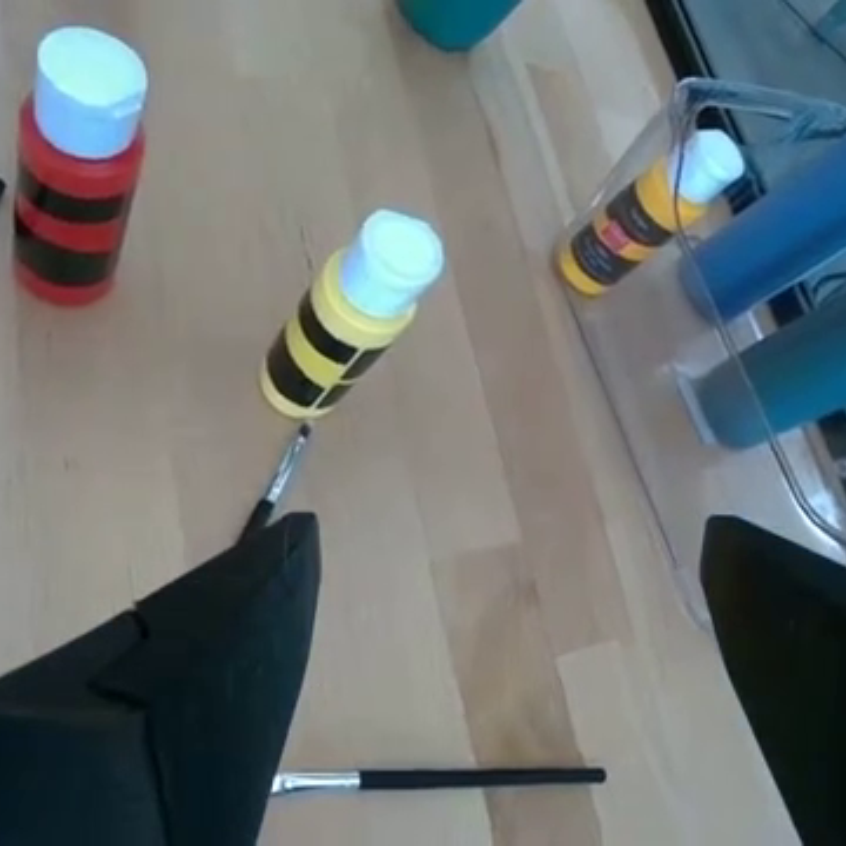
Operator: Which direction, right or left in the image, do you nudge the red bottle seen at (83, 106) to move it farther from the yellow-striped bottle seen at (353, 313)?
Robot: left
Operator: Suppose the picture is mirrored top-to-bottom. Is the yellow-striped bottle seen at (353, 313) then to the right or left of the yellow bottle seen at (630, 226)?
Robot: left
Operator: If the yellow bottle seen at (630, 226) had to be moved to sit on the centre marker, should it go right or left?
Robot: left
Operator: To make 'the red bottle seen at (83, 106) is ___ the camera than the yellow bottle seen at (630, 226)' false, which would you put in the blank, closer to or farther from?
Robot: farther from
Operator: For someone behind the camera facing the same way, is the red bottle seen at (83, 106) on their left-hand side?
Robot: yes
